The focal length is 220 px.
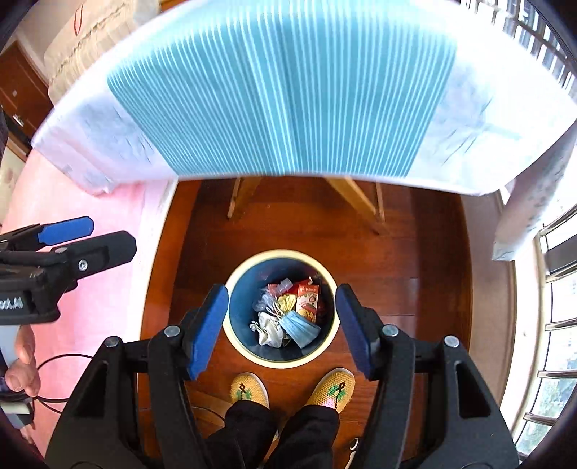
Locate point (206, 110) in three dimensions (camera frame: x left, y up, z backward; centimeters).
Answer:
(5.3, 8.2, -13.4)

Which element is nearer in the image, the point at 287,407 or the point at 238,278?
the point at 238,278

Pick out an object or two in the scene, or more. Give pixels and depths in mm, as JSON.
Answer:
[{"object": "round bin", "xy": [234, 339], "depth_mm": 415}, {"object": "blue face mask", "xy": [299, 328], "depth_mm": 498}, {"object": "red carton", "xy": [307, 298], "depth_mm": 537}]

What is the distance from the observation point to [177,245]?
0.605 meters

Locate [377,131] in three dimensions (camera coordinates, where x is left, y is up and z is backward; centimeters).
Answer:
(-6.6, 6.7, -13.5)

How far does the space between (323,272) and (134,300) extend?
43.2 cm

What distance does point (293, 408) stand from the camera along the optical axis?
0.540 metres

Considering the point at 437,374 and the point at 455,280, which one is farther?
the point at 455,280

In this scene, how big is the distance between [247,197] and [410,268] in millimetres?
562

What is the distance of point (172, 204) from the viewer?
1.807 ft

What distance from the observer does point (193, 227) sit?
0.817 meters

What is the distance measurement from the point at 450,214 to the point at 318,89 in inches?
32.64

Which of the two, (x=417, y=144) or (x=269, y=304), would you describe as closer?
(x=417, y=144)

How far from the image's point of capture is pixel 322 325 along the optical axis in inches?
19.28

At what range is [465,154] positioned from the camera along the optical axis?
0.420ft

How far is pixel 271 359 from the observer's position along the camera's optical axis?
41.4 cm

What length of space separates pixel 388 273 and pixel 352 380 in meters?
0.357

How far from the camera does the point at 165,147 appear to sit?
0.169 metres
